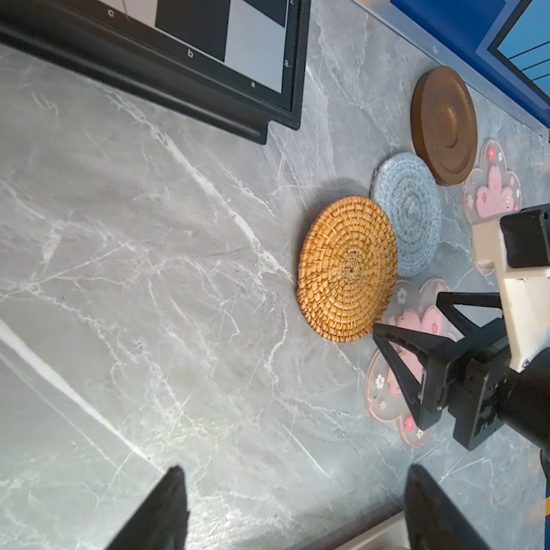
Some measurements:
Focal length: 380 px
<question>how much do we shift the wrist sideways to center the fingers on the rattan coaster seen at (x=349, y=245)
(A) 4.4 centimetres to the right (B) 4.4 centimetres to the left</question>
<answer>A</answer>
<question>Alignment to the dark-brown wooden disc, two components please: lateral and vertical.
(A) 15.2 centimetres to the right, 5.5 centimetres down (B) 15.2 centimetres to the left, 5.5 centimetres up (C) 15.2 centimetres to the left, 5.5 centimetres down (D) 15.2 centimetres to the right, 5.5 centimetres up</question>
<answer>D</answer>
<question>Tell the distance of the fingers tips to the blue crochet coaster seen at (x=402, y=189).
(A) 29.0 centimetres (B) 61.9 centimetres</question>
<answer>A</answer>
<question>Depth estimate for the dark-brown wooden disc, please.
(A) 63.0 centimetres (B) 104.6 centimetres (C) 173.6 centimetres (D) 38.0 centimetres</question>
<answer>D</answer>
